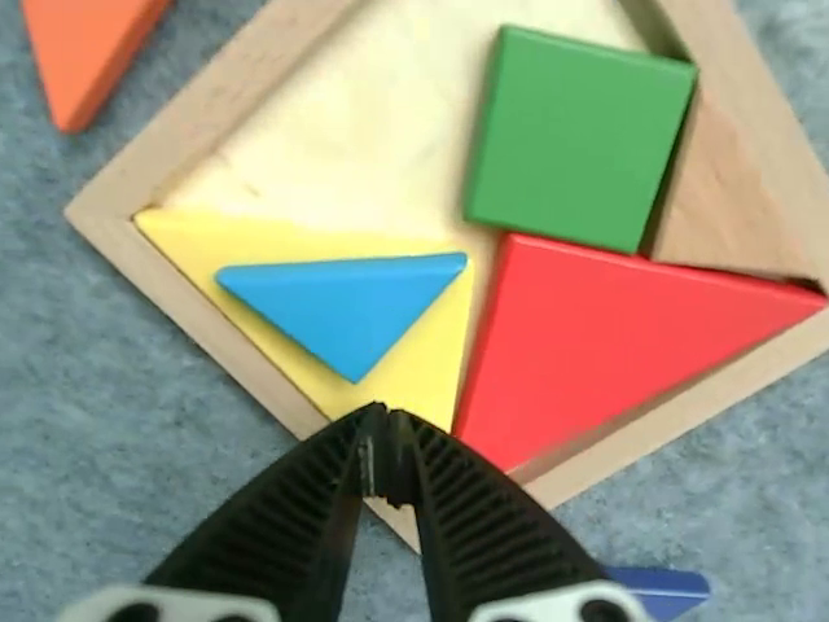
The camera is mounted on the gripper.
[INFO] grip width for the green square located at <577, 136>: 0.036 metres
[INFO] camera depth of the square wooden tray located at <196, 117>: 0.108 metres
